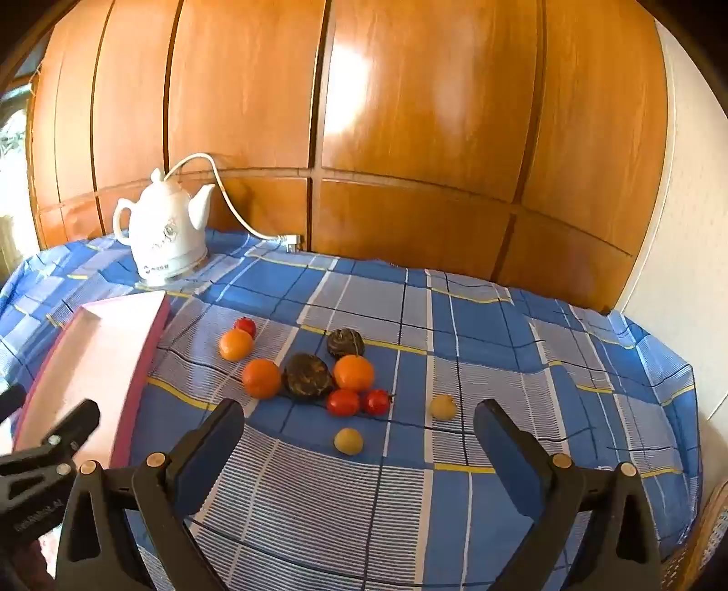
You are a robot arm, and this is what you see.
### I'd like to know the distance between the spot at pixel (280, 174) and the spot at pixel (280, 433). Report lengths in cm.
46.5 cm

### Give the depth of the spot at pixel (260, 467) relative to the camera. Report lengths in cm.
20.1 cm

### Does the spot at pixel (280, 174) lie beyond 20 cm of the camera? Return a boolean.
true

